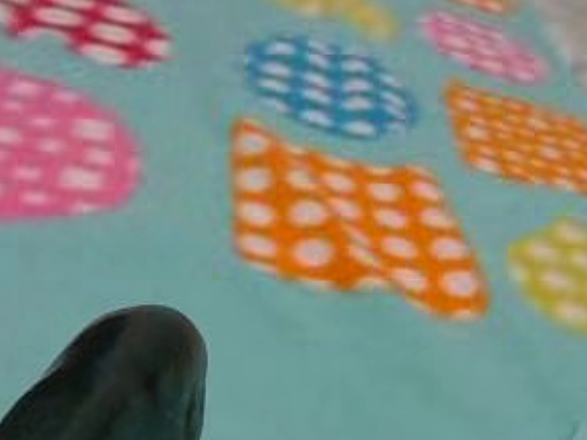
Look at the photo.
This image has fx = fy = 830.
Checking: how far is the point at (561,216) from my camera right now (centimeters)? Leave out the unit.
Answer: 52.0
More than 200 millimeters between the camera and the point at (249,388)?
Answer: Yes
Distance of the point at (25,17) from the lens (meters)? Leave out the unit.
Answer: 0.524
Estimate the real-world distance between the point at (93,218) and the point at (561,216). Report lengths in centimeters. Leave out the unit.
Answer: 29.3
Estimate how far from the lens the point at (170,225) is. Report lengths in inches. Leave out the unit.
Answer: 15.6
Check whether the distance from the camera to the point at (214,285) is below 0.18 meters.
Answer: No
